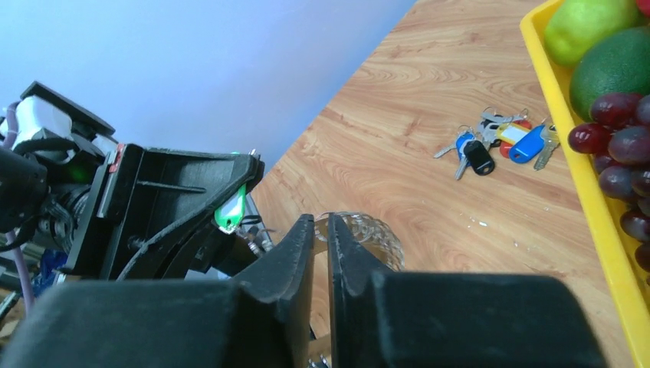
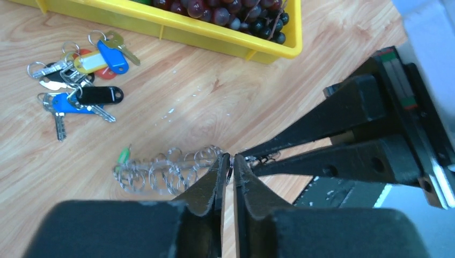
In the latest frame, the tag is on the left.
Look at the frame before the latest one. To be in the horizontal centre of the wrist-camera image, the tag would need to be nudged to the left.
